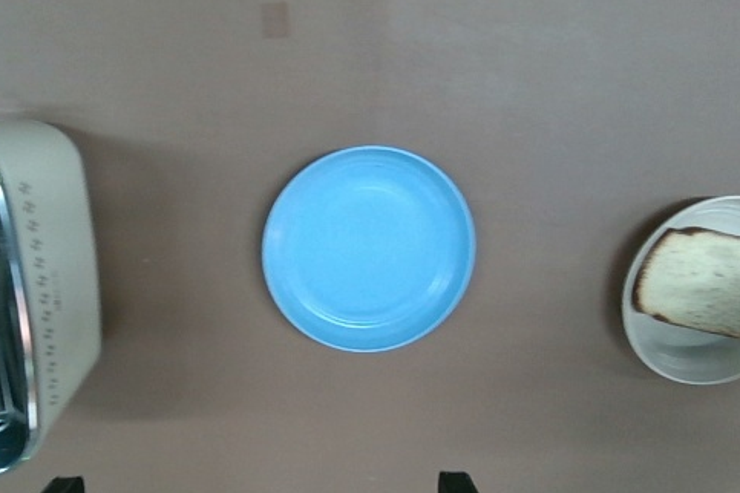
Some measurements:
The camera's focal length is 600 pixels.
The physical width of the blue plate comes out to 0.201 metres.
